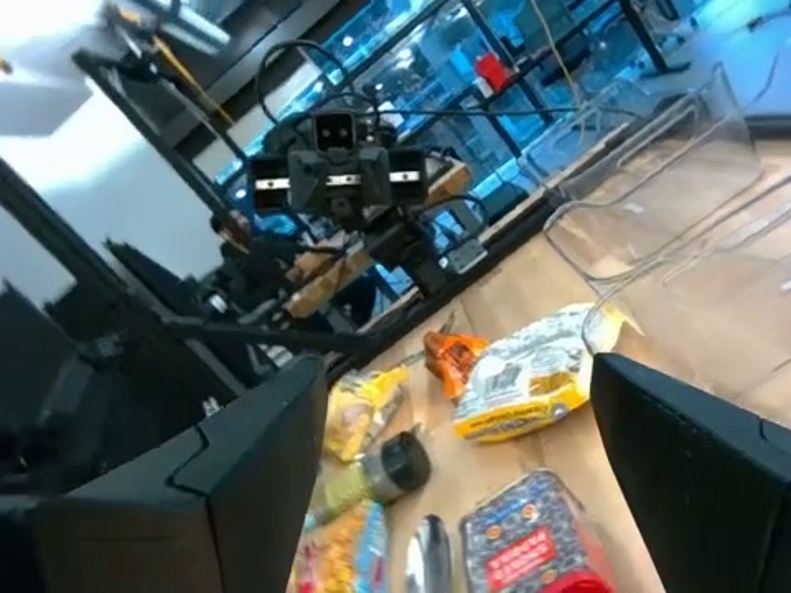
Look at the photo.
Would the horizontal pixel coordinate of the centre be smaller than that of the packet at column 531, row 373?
Yes.
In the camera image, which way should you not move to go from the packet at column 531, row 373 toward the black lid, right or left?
Right.
